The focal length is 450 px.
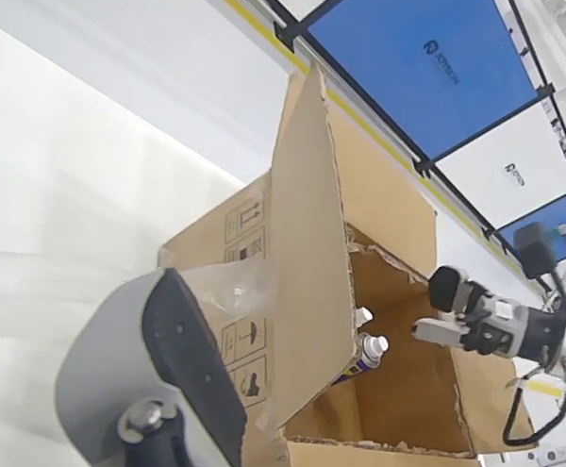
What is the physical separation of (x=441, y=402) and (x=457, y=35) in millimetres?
2541

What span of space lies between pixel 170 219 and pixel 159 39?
1.401 metres

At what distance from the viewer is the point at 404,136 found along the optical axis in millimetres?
3116

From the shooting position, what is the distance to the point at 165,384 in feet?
0.291

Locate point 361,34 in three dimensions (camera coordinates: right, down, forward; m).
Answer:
(0.428, -1.092, 2.541)

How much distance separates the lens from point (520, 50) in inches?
101.37

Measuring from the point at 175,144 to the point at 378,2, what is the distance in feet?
7.186

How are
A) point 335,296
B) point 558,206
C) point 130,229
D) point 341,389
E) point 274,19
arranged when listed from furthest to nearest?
point 558,206 > point 274,19 > point 341,389 > point 130,229 > point 335,296

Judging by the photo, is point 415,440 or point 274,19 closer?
point 415,440

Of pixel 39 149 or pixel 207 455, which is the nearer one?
pixel 207 455

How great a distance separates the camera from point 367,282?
57.3 cm

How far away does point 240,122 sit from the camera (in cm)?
189.1

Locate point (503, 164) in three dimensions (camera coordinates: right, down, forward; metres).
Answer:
(1.726, -0.575, 3.365)

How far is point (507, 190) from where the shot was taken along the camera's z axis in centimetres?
359.6

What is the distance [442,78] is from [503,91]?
1.490ft

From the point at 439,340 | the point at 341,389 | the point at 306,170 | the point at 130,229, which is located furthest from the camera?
the point at 341,389

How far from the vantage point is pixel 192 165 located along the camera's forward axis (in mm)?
615

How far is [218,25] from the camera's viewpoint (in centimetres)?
210.0

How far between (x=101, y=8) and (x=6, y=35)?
1235 millimetres

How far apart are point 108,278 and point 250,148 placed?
4.743 ft

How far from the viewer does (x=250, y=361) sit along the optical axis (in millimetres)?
331

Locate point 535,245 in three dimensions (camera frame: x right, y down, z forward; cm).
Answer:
(22.3, 0.8, 36.7)

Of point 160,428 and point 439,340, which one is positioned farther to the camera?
point 439,340
